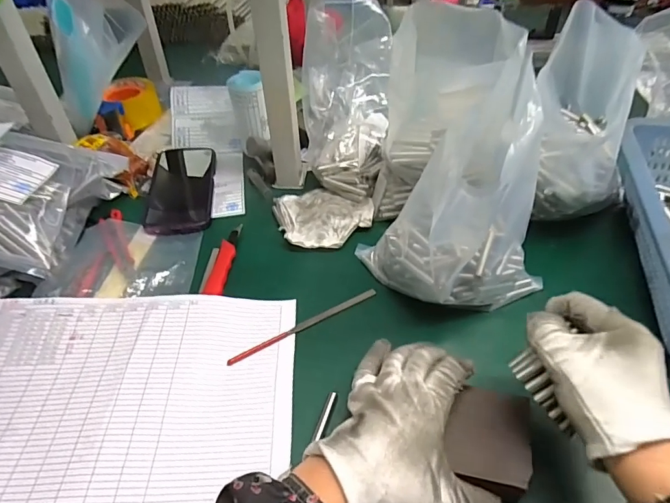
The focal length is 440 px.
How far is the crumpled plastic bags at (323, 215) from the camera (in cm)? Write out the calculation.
Opposite edges: (272, 210), (374, 210)
Physical size ≈ 11.9 cm
Size in the image = 374 − 272 = 102 px
Distance from the camera = focal length × physical size ÷ size in the image = 440 × 11.9 ÷ 102 = 51.3 cm
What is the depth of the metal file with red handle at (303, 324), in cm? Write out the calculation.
Opposite edges: (226, 363), (375, 291)
Physical size ≈ 15.9 cm
Size in the image = √((375 − 226)² + (363 − 291)²) = 165 px
Distance from the camera = focal length × physical size ÷ size in the image = 440 × 15.9 ÷ 165 = 42.4 cm
